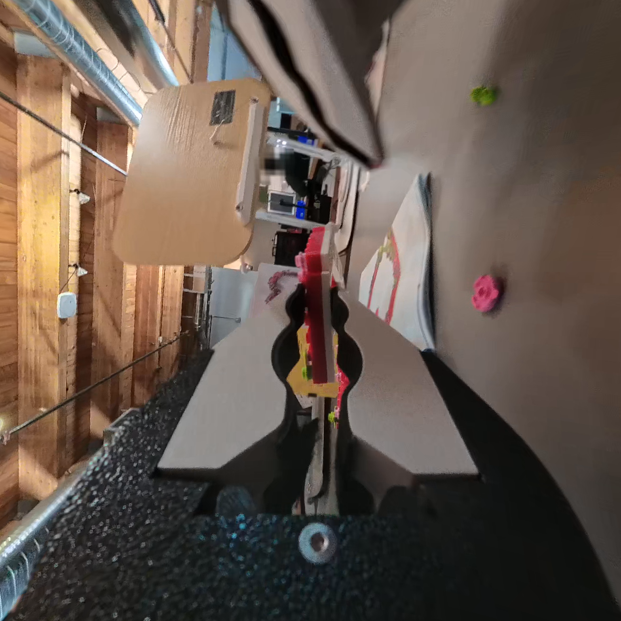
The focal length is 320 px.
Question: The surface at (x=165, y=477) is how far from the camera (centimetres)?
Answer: 6.2

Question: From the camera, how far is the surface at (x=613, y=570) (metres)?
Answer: 0.079

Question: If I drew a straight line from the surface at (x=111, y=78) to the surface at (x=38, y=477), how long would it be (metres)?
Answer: 4.056

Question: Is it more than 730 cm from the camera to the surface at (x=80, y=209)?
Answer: No.

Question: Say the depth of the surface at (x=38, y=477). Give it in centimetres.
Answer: 334.7

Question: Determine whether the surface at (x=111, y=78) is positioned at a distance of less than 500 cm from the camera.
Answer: Yes.

